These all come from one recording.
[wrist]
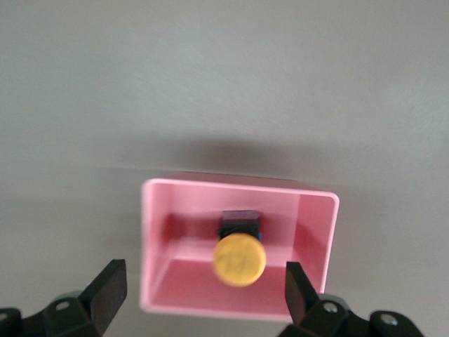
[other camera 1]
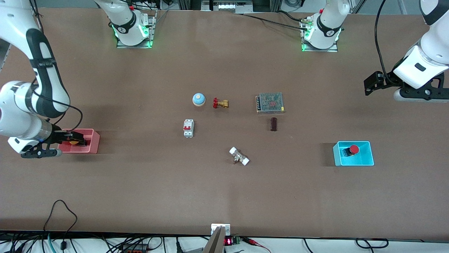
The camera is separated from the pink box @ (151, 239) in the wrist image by 212 millimetres.
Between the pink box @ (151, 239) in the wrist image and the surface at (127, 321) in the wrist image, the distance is 146 millimetres.
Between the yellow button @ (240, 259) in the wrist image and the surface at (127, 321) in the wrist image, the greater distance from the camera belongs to the surface at (127, 321) in the wrist image.
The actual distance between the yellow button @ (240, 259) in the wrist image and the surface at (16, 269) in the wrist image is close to 246 millimetres.
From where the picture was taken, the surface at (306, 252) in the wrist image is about 249 millimetres away.
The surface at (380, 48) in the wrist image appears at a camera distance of 248 millimetres.
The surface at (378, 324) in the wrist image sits 94 millimetres from the camera.
